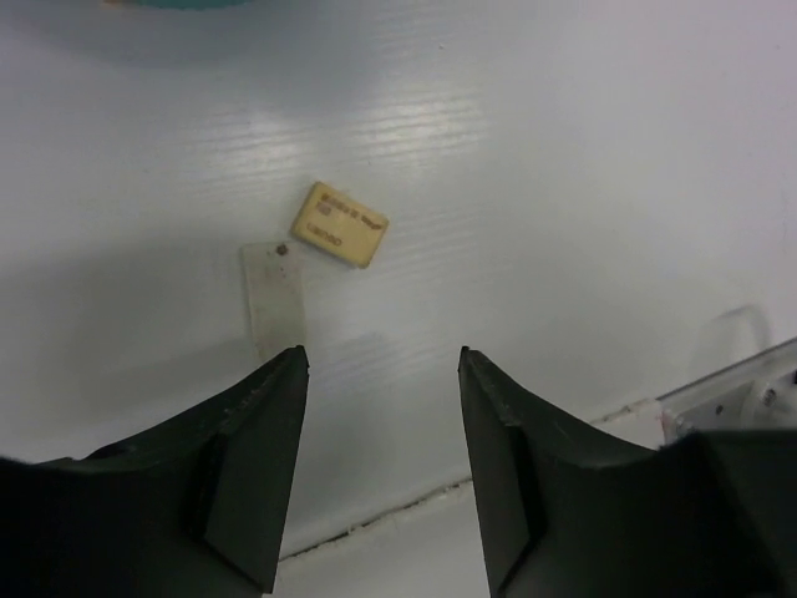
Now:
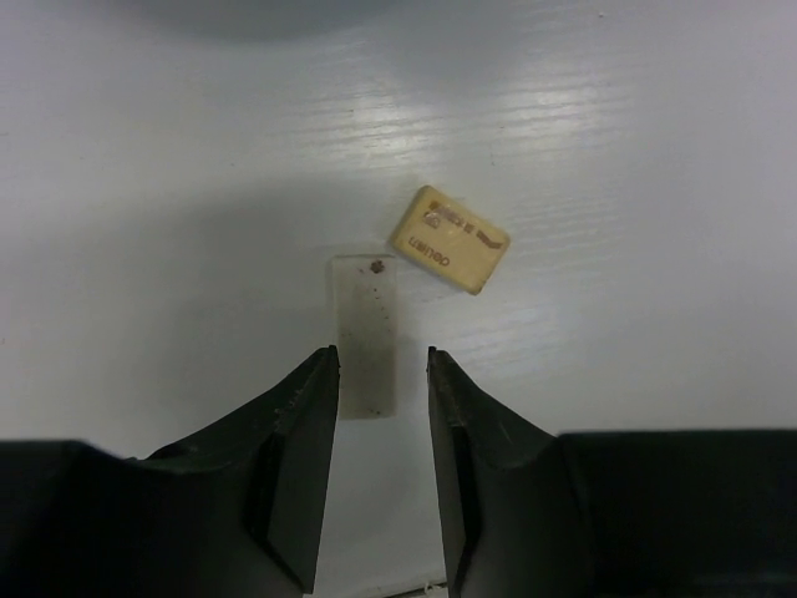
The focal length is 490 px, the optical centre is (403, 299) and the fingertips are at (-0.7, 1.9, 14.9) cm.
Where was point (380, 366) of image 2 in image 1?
[291, 335]
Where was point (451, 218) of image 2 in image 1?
[339, 207]
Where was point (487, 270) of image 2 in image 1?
[372, 248]
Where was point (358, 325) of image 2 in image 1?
[269, 301]
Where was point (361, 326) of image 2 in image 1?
[272, 301]
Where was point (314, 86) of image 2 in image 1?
[214, 103]
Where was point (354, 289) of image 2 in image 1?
[264, 270]
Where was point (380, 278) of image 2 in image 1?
[285, 259]
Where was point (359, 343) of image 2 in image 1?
[271, 316]
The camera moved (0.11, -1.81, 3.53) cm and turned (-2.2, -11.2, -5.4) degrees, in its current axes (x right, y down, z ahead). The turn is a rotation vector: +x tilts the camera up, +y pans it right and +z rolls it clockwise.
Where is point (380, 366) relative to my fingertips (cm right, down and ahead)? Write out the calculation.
Match in image 1: (291, 335)
Lens distortion: small
Corrected for the turn = (291, 335) rotated by (2.2, 11.2, 5.4) degrees = (387, 309)
Disparity in y = 309 − 366 = -57 px
Pixels from centre = 309 − 299 = 10 px
Depth = (focal length × move down − pixels from centre × move ahead) ÷ disparity = (490 × (-1.81) − 10 × 3.53) ÷ (-57) = (-886.9 − 35.3) ÷ (-57) = -922.2 ÷ (-57) = 16.2 cm
Right of the camera = (x − centre x) × depth ÷ focal length = (380 − 403) × 16.2 ÷ 490 = -0.8 cm
Down from the camera = (y − centre y) × depth ÷ focal length = (366 − 299) × 16.2 ÷ 490 = 2.2 cm
From the fingertips = (right, down, depth) − fingertips = (-0.8, 2.2, 16.2) − (-0.7, 1.9, 14.9) = (-0.1, 0.3, 1.3) cm
Between the fingers? maybe
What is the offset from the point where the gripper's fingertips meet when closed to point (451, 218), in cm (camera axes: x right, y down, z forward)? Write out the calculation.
Match in image 1: (339, 207)
Lens distortion: small
Corrected for the turn = (339, 207) rotated by (2.2, 11.2, 5.4) degrees = (445, 187)
Disparity in y = 187 − 218 = -31 px
Pixels from centre = 187 − 299 = -112 px
Depth = (focal length × move down − pixels from centre × move ahead) ÷ disparity = (490 × (-1.81) − (-112) × 3.53) ÷ (-31) = (-886.9 − (-395.36)) ÷ (-31) = -491.54 ÷ (-31) = 15.9 cm
Right of the camera = (x − centre x) × depth ÷ focal length = (451 − 403) × 15.9 ÷ 490 = 1.6 cm
Down from the camera = (y − centre y) × depth ÷ focal length = (218 − 299) × 15.9 ÷ 490 = -2.6 cm
From the fingertips = (right, down, depth) − fingertips = (1.6, -2.6, 15.9) − (-0.7, 1.9, 14.9) = (2.3, -4.5, 1.0) cm
Between the fingers? no
